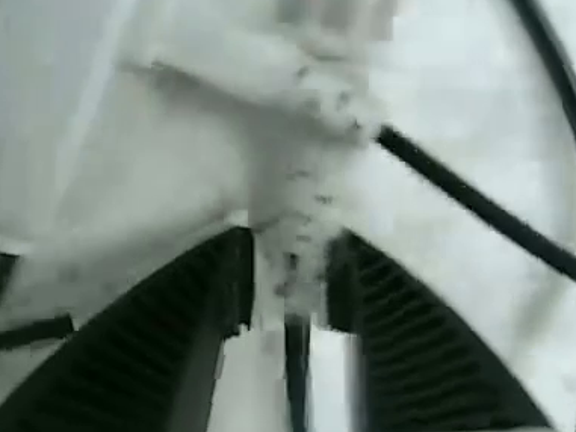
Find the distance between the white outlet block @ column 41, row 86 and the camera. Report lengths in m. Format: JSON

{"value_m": 0.116}

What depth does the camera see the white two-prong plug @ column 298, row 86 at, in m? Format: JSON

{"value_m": 0.111}

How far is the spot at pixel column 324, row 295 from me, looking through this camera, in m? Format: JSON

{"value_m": 0.125}

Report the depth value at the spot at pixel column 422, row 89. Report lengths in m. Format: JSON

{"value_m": 0.112}

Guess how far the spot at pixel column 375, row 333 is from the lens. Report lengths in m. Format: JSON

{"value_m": 0.104}

